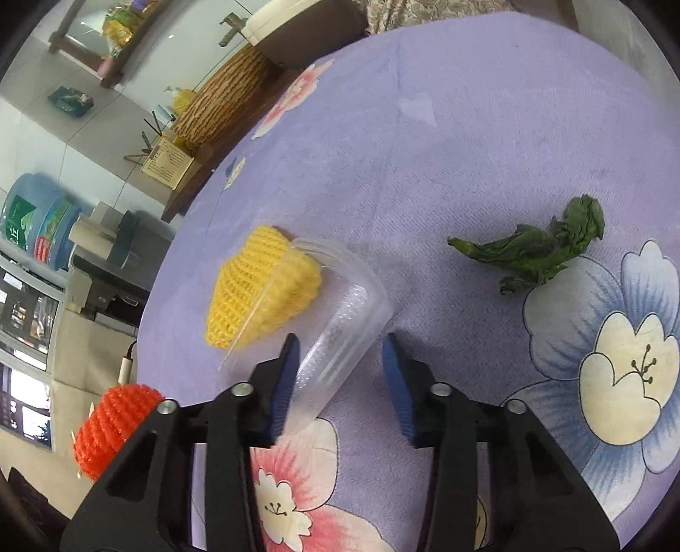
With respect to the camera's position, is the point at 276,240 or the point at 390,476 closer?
the point at 390,476

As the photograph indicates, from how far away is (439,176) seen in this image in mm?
140

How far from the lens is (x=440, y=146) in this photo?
146 millimetres

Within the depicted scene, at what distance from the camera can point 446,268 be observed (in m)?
0.122

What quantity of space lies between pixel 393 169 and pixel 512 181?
0.254ft

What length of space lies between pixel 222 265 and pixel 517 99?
0.901 ft

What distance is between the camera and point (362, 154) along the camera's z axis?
179mm

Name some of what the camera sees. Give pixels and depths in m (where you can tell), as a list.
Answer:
- yellow foam fruit net (259, 285)
- clear plastic container (340, 336)
- wilted green leaf (544, 251): 0.090 m
- purple floral tablecloth (468, 149): 0.134 m

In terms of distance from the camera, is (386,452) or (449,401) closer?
(449,401)

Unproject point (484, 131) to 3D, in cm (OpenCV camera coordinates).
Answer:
(9.2, -9.1, 12.9)

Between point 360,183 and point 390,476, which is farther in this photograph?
point 360,183

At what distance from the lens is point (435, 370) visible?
10.8 centimetres

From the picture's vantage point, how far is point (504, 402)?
8.5 cm

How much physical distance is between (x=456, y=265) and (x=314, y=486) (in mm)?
144

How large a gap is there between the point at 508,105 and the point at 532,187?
0.233 feet

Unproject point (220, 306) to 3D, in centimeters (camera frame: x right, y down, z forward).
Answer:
(-9.2, 2.4, 18.5)

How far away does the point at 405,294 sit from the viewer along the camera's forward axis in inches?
5.11

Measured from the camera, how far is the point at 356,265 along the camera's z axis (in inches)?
5.70
